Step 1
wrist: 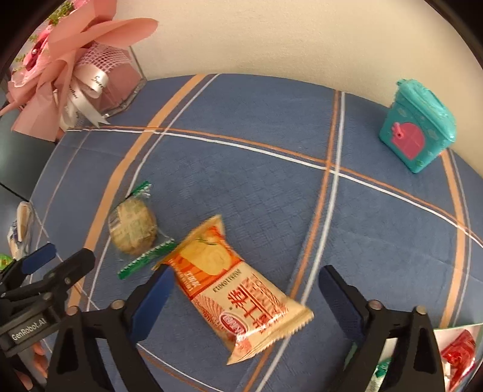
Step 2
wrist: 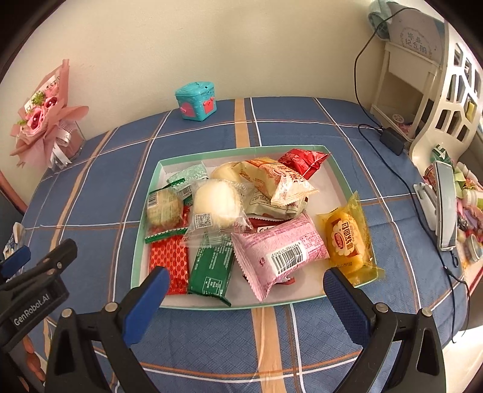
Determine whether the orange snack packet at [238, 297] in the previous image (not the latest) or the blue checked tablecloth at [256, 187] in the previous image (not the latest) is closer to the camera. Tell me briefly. Should be the orange snack packet.
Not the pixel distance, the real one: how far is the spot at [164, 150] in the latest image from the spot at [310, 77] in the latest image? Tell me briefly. About 47.7 centimetres apart.
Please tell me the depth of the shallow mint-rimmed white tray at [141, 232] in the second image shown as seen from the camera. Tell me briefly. About 22.2 centimetres from the camera.
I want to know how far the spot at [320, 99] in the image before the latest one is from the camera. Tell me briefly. That's 19.6 centimetres.
